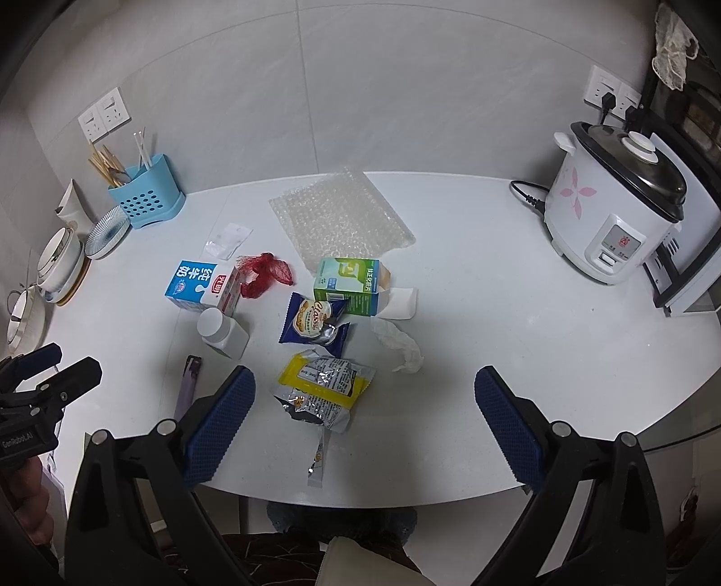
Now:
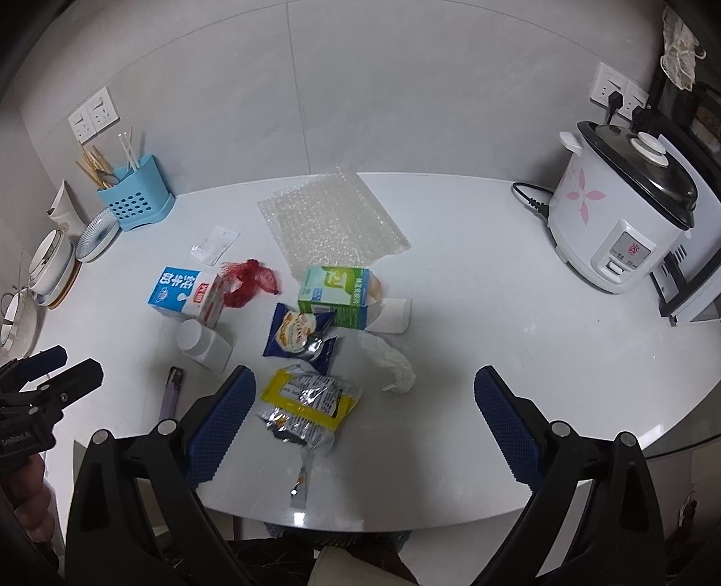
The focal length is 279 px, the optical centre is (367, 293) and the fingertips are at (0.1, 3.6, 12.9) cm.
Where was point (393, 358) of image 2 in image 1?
[402, 341]
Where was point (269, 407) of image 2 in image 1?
[287, 389]
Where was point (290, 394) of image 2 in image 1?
[307, 376]
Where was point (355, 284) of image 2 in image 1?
[367, 273]
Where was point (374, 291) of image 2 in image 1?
[383, 281]
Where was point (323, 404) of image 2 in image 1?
[339, 384]
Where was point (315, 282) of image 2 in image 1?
[329, 272]
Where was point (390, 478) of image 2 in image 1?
[401, 454]
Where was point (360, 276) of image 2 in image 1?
[371, 266]
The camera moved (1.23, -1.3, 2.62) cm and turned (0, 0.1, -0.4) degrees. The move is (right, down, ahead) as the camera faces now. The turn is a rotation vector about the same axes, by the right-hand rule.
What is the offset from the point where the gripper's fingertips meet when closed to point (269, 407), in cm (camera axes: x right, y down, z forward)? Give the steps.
Same point in image 1: (287, 389)
Lens distortion: too large to triangulate
Depth ≈ 25.3 cm
Right of the camera ≈ -9.9 cm
Down from the camera ≈ 11.5 cm
Offset = (right, down, depth) - fingertips = (-9.9, 11.5, 25.3) - (0.1, 3.6, 12.9) = (-10.0, 7.9, 12.4) cm
If I closed now, would that point be between the fingertips? no
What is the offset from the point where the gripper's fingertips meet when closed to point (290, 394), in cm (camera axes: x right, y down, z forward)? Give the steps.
Same point in image 1: (307, 376)
Lens distortion: too large to triangulate
Depth ≈ 26.1 cm
Right of the camera ≈ -7.8 cm
Down from the camera ≈ 10.2 cm
Offset = (right, down, depth) - fingertips = (-7.8, 10.2, 26.1) - (0.1, 3.6, 12.9) = (-7.9, 6.6, 13.2) cm
If I closed now, would that point be between the fingertips? no
